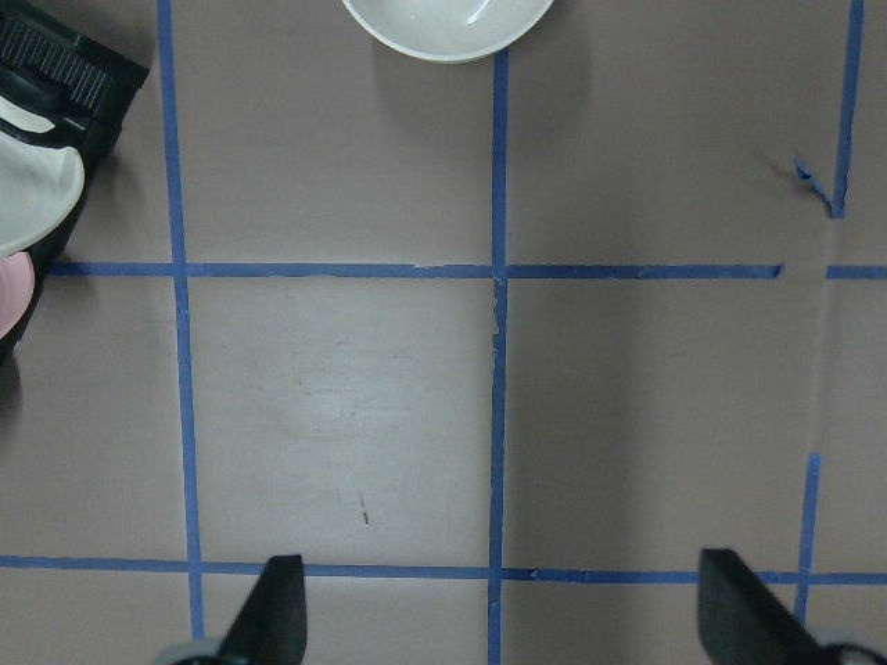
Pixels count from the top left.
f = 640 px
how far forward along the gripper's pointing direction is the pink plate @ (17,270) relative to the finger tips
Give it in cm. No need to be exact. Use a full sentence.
Along where the gripper points, the separation between its tips and the pink plate @ (17,270) is 30 cm.
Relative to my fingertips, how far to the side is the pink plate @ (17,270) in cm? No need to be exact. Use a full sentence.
The side-to-side move that centers the gripper on the pink plate @ (17,270) is 32 cm to the left.
